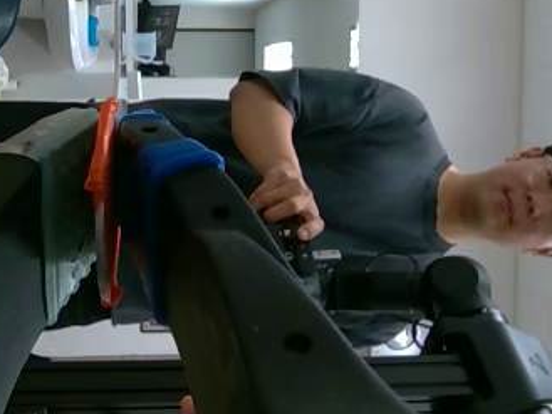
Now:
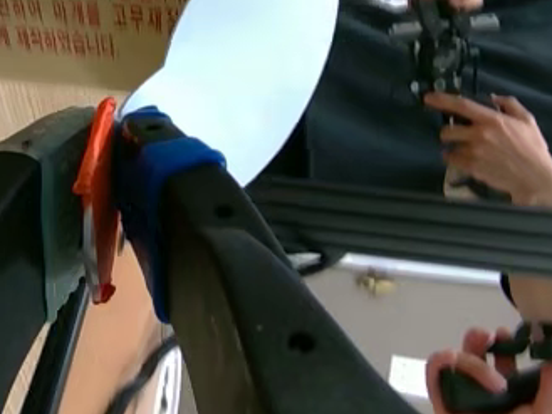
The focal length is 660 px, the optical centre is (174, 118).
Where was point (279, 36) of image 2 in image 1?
out of view
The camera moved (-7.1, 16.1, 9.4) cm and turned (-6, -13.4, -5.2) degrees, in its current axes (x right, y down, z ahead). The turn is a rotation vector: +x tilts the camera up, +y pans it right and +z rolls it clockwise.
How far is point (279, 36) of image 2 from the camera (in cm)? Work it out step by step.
Match in image 1: out of view, so can't triangulate
Depth by eye: about 15.5 cm
